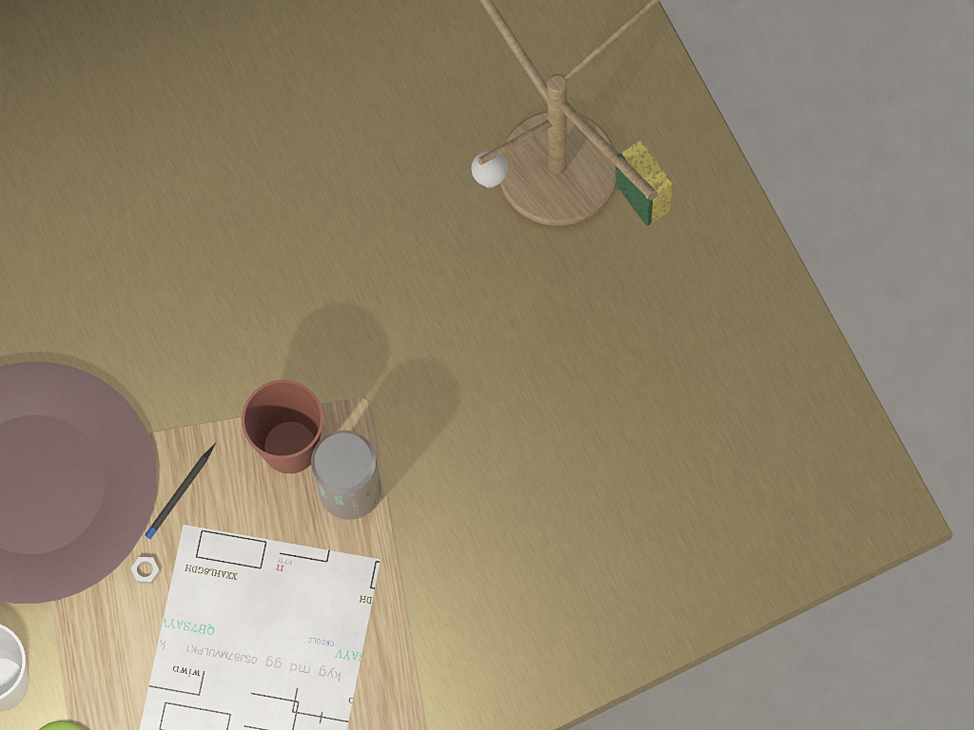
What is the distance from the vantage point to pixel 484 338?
3891 millimetres

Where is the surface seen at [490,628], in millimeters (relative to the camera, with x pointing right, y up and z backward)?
(3, -273, -3803)

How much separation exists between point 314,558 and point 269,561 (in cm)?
4.7

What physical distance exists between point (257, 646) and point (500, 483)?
30.6 centimetres

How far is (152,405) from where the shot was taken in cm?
387.8

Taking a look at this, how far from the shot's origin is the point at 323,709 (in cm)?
378.1

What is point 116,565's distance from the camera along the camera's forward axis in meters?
3.813

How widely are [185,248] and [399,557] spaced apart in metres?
0.411

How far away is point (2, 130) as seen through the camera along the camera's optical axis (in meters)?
3.967

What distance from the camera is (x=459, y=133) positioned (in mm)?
3956

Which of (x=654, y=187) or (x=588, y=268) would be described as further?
(x=588, y=268)

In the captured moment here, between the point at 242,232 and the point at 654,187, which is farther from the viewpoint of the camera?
the point at 242,232

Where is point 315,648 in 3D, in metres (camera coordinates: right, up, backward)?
(-0.177, -0.293, -3.799)

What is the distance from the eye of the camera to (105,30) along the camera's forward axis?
3.997 meters

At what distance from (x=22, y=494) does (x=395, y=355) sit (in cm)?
41.8

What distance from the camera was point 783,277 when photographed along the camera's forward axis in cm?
390.3
